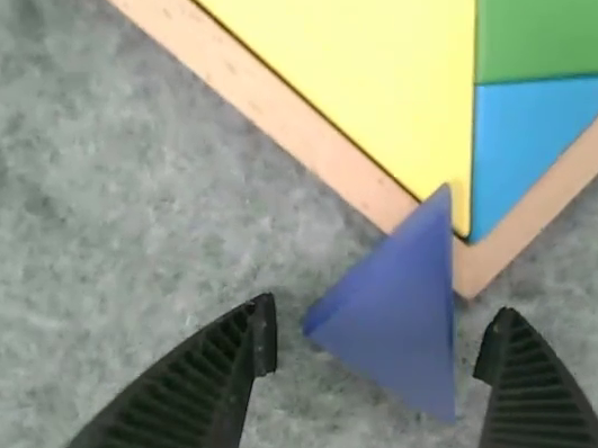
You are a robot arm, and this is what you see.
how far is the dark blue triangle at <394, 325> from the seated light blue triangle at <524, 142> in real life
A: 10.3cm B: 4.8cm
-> B
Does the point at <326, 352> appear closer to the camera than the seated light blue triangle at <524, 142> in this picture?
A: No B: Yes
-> A
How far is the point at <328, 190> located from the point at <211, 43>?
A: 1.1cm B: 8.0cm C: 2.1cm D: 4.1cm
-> D
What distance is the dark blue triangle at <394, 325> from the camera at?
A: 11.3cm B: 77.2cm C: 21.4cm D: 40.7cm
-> A
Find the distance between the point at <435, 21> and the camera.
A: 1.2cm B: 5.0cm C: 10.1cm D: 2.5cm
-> C
